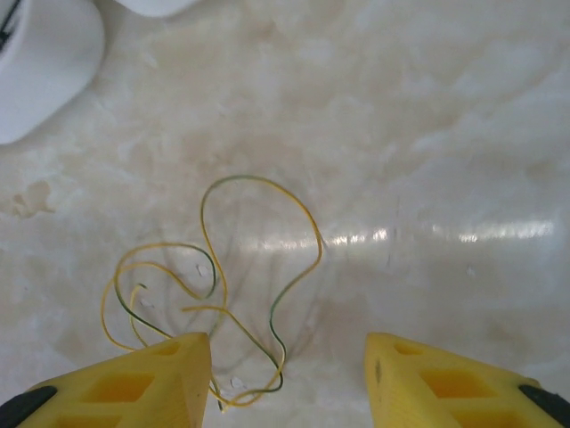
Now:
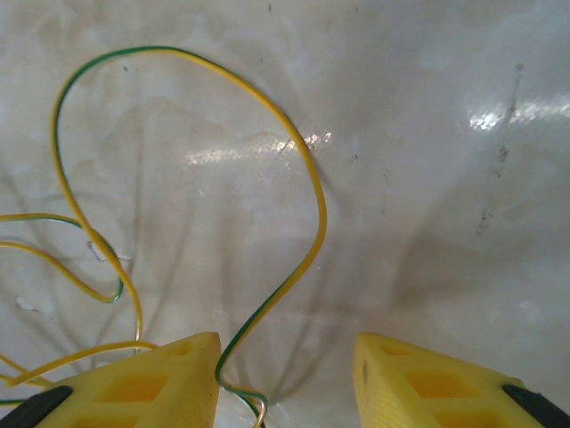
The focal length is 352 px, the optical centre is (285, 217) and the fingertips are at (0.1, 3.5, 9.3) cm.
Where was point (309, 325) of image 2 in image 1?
[310, 311]
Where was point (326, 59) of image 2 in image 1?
[325, 189]
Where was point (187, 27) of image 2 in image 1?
[269, 171]
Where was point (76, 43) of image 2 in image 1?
[214, 171]
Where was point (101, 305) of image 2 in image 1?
[196, 302]
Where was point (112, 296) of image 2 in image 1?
[204, 296]
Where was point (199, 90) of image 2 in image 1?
[269, 196]
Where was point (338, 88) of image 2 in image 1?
[330, 201]
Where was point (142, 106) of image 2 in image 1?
[240, 200]
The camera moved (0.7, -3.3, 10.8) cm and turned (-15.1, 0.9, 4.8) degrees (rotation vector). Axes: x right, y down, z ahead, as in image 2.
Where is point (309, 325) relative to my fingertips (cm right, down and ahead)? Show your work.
In image 1: (310, 311)
Lens distortion: small
With the camera's turn undone = (310, 311) rotated by (15.1, -0.9, -4.8) degrees = (307, 214)
Disparity in y = 214 − 325 = -111 px
Pixels from centre = 214 − 217 = -3 px
Depth = (focal length × move down − pixels from centre × move ahead) / disparity = (352 × (-3.3) − (-3) × 10.8) / (-111) = (-1161.6 − (-32.4)) / (-111) = -1129.2 / (-111) = 10.2 cm
Right of the camera = (x − centre x) × depth / focal length = (309 − 285) × 10.2 / 352 = 0.7 cm
Down from the camera = (y − centre y) × depth / focal length = (325 − 217) × 10.2 / 352 = 3.1 cm
From the fingertips = (right, down, depth) − fingertips = (0.7, 3.1, 10.2) − (0.1, 3.5, 9.3) = (0.6, -0.4, 0.9) cm
If I closed now, would that point be between the fingertips? maybe
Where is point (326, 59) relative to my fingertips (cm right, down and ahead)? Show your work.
In image 1: (325, 189)
Lens distortion: small
With the camera's turn undone = (325, 189) rotated by (15.1, -0.9, -4.8) degrees = (315, 88)
Disparity in y = 88 − 59 = 29 px
Pixels from centre = 88 − 217 = -129 px
Depth = (focal length × move down − pixels from centre × move ahead) / disparity = (352 × (-3.3) − (-129) × 10.8) / 29 = (-1161.6 − (-1393.2)) / 29 = 231.6 / 29 = 8.0 cm
Right of the camera = (x − centre x) × depth / focal length = (326 − 285) × 8.0 / 352 = 0.9 cm
Down from the camera = (y − centre y) × depth / focal length = (59 − 217) × 8.0 / 352 = -3.6 cm
From the fingertips = (right, down, depth) − fingertips = (0.9, -3.6, 8.0) − (0.1, 3.5, 9.3) = (0.8, -7.1, -1.3) cm
If I closed now, would that point be between the fingertips? no
